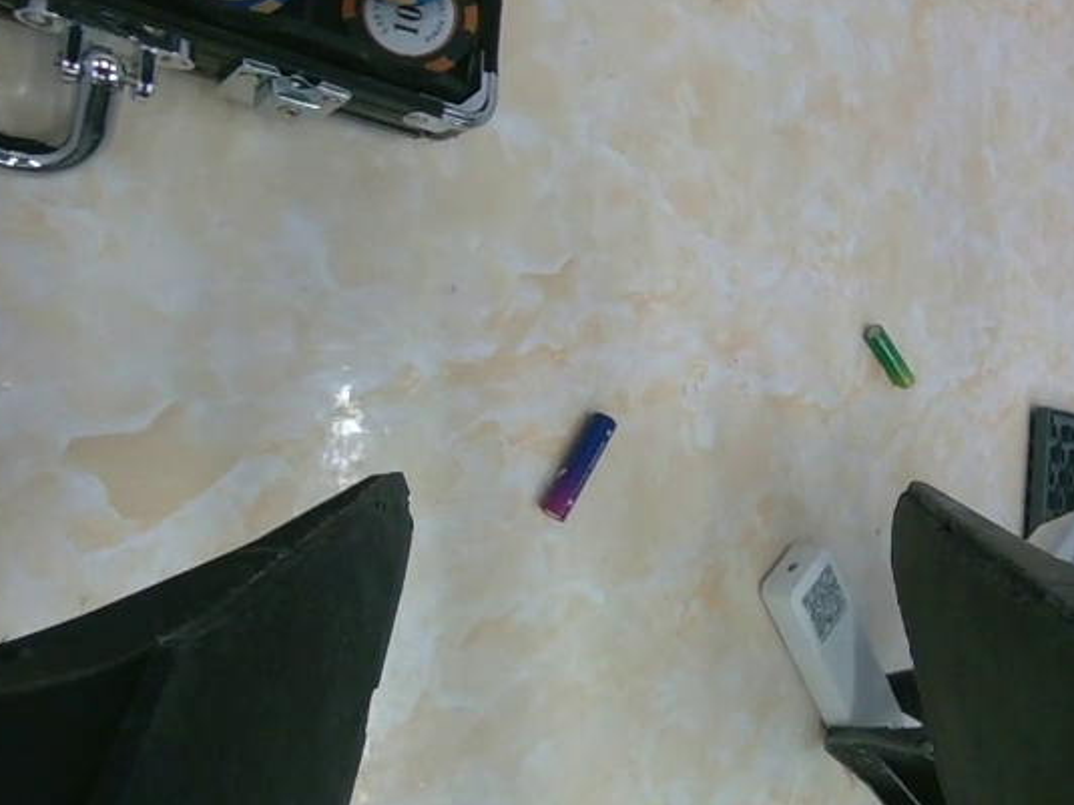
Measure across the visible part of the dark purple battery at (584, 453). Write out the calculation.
Real size ~ 4.3 cm
Opposite edges: (550, 516), (605, 416)
Size in the image = sqrt((605 - 550)**2 + (516 - 416)**2) = 114 px
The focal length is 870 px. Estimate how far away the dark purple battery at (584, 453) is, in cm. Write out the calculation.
Distance from the camera = focal length * real size / size in the image = 870 * 4.3 / 114 = 32.8 cm
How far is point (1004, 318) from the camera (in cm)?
57.1
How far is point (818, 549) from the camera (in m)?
0.420
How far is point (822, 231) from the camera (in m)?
0.436
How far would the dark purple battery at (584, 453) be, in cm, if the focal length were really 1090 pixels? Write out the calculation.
Distance from the camera = focal length * real size / size in the image = 1090 * 4.3 / 114 = 41.1 cm
